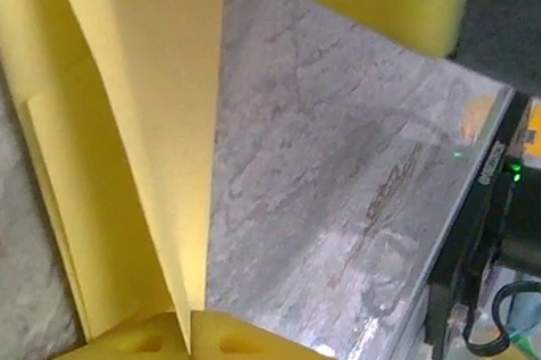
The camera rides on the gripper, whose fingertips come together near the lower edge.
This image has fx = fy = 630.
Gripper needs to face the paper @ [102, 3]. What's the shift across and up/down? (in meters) 0.010 to the left, then 0.053 up
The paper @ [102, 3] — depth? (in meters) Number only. 0.067
